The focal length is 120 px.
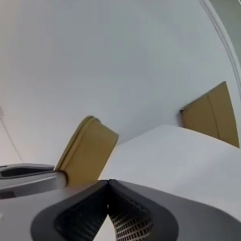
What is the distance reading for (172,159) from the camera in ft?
1.033

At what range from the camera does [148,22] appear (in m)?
0.689

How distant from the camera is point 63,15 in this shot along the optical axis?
570 millimetres

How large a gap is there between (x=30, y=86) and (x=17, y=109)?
0.160 metres

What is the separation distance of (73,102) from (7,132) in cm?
46.8

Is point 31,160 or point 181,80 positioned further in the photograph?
point 181,80

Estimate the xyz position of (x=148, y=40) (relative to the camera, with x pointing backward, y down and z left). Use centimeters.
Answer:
(-70.1, -51.4, -18.4)

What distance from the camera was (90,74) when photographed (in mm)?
647

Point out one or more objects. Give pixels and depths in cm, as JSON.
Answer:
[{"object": "container", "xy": [87, 148], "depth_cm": 14.0}]

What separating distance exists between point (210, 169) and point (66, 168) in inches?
10.56

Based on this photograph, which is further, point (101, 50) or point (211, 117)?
point (211, 117)

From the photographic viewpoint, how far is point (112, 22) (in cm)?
64.1

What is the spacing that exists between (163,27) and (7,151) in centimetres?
133.1

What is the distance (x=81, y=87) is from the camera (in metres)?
0.643

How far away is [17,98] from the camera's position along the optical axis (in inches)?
22.31

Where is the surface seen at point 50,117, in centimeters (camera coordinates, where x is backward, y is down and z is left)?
(-62.2, -1.7, 39.2)

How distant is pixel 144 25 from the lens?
2.249ft

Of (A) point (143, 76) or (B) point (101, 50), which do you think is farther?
(A) point (143, 76)
